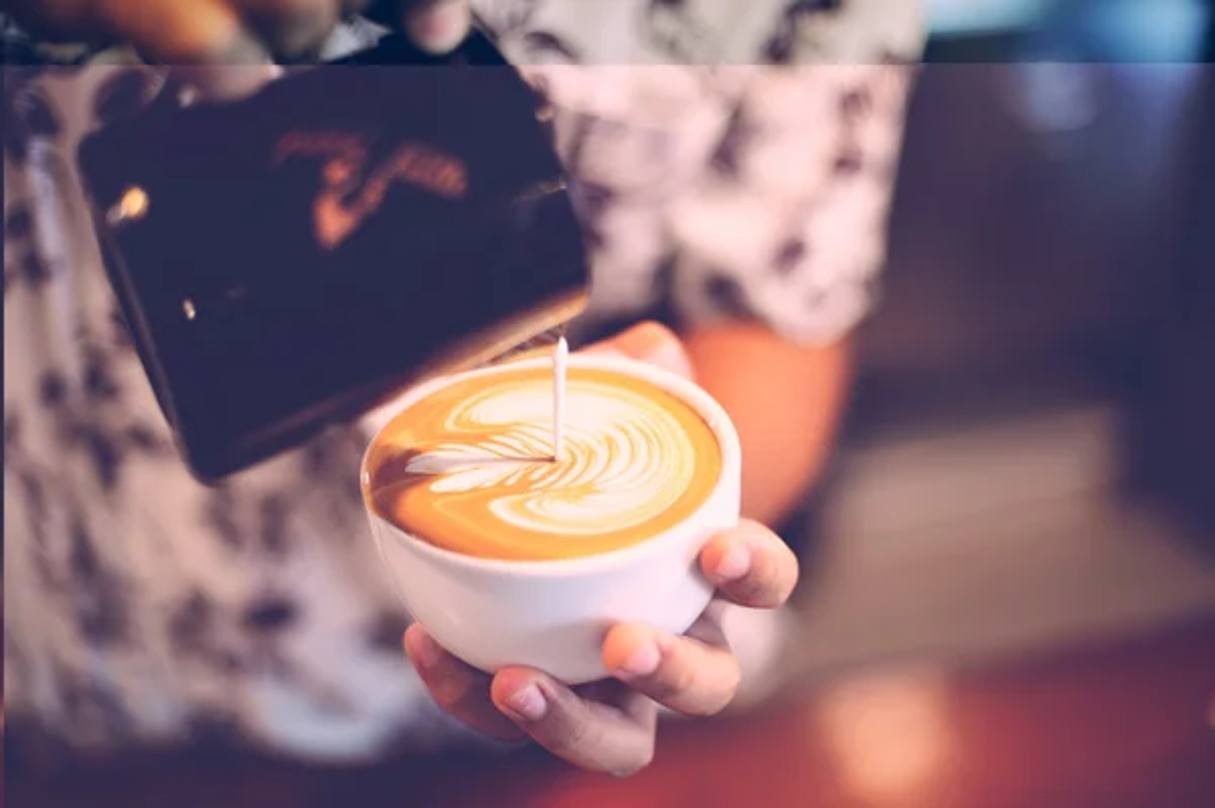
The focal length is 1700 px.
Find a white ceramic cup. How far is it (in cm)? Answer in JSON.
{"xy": [563, 586], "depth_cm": 42.9}
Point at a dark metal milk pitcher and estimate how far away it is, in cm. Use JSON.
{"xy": [331, 241], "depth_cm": 43.9}
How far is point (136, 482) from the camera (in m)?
0.544
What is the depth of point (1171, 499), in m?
0.546
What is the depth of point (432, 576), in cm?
43.8
